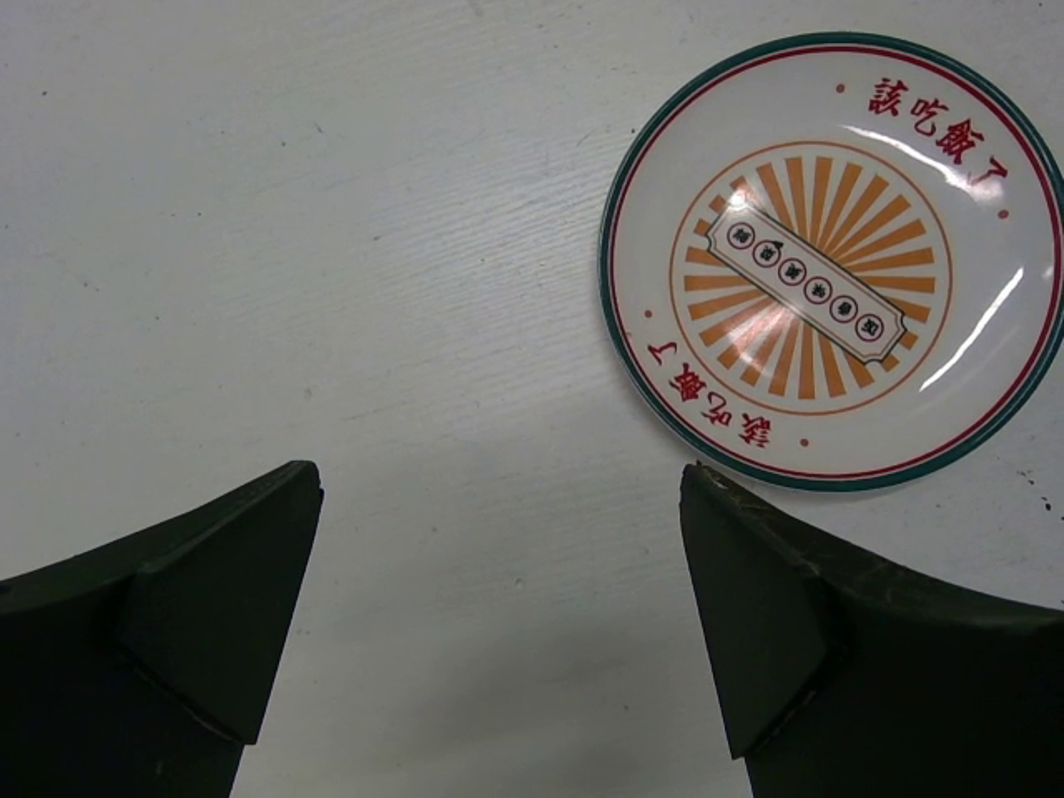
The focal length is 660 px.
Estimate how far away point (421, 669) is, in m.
0.283
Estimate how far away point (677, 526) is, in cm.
27.4
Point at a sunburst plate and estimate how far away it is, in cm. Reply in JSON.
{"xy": [827, 265], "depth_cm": 26.6}
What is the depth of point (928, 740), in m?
0.062
